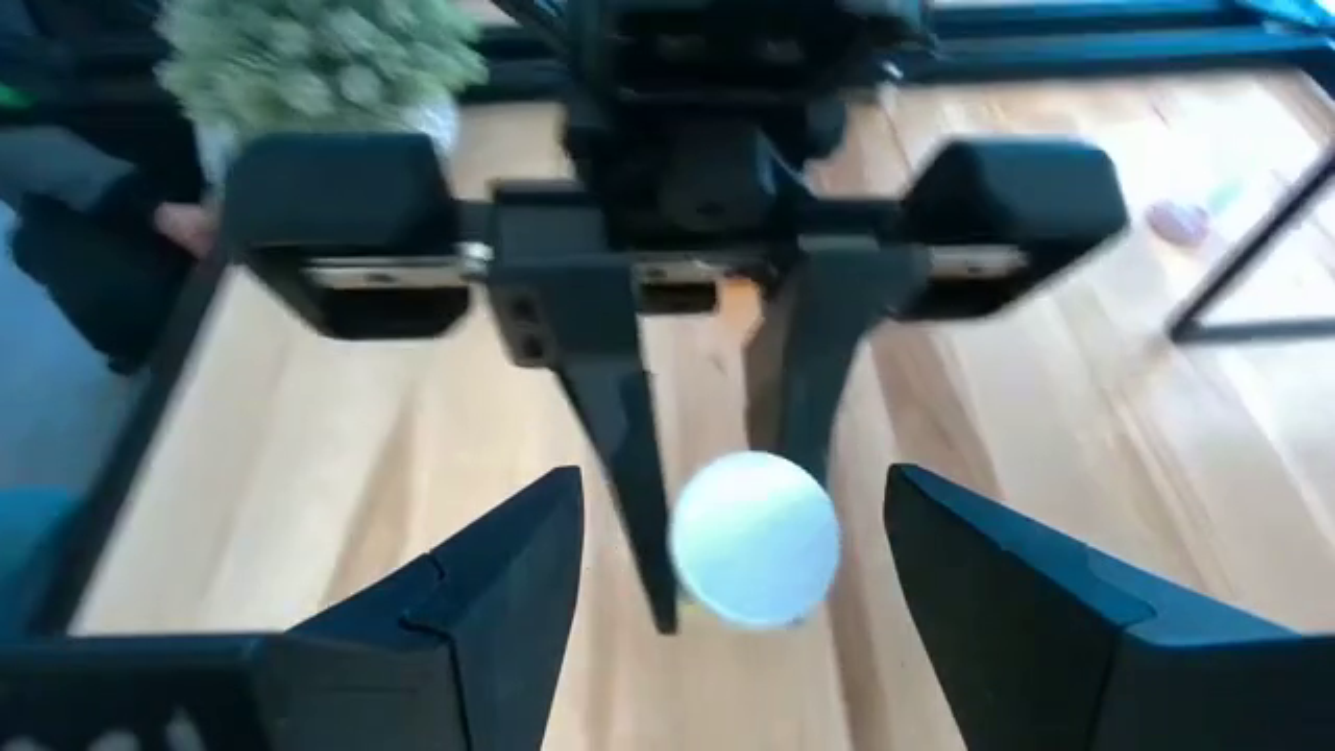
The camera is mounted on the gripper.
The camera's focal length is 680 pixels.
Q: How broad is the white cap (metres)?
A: 0.025 meters
